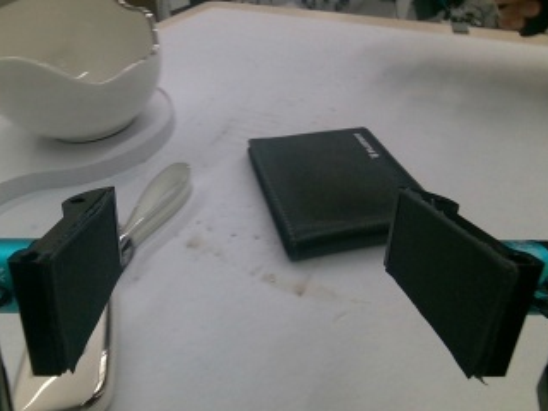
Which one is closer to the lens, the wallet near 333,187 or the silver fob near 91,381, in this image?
silver fob
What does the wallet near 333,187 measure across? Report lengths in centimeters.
9.7
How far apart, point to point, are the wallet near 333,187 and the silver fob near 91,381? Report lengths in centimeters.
17.2
